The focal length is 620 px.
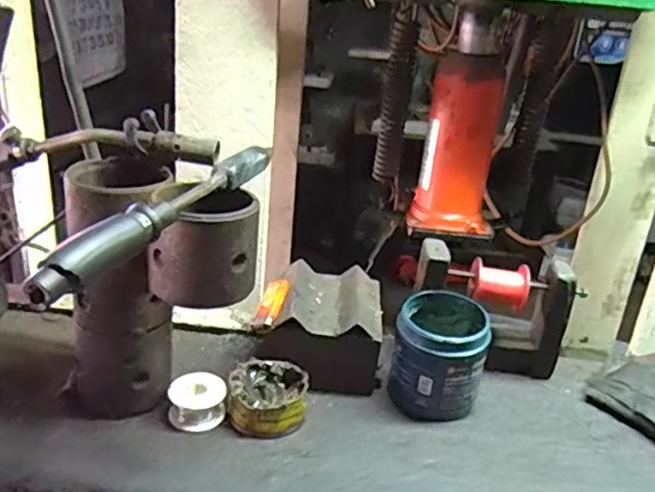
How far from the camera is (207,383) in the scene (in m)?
0.61

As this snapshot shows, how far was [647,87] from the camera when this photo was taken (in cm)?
102.4

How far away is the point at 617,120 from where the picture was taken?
3.470ft

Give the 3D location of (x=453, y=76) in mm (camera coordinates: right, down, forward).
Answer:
(176, -237, 869)

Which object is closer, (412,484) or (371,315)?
(412,484)

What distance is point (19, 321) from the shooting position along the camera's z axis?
722mm

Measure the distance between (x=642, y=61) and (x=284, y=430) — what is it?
843 mm

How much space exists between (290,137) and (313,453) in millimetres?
662

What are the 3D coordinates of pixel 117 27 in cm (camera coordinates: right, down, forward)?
(-89.8, -93.3, 265.6)

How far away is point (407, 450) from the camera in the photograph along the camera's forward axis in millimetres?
591

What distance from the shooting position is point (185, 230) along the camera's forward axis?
472 mm

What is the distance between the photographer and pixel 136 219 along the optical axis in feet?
1.39

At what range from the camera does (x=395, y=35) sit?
91.1cm

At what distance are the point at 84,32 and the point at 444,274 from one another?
87.62 inches

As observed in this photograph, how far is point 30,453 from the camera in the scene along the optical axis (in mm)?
550

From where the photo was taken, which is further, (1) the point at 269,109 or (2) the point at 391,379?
(1) the point at 269,109

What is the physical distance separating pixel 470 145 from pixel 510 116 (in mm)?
278

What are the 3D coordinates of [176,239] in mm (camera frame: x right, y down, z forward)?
(-117, -5, 481)

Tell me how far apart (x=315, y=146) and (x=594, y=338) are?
1.94 meters

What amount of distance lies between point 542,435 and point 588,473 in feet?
0.18

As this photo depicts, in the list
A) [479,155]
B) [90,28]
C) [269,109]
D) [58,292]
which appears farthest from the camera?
[90,28]

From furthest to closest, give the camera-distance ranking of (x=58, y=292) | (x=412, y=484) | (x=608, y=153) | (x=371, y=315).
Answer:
1. (x=608, y=153)
2. (x=371, y=315)
3. (x=412, y=484)
4. (x=58, y=292)
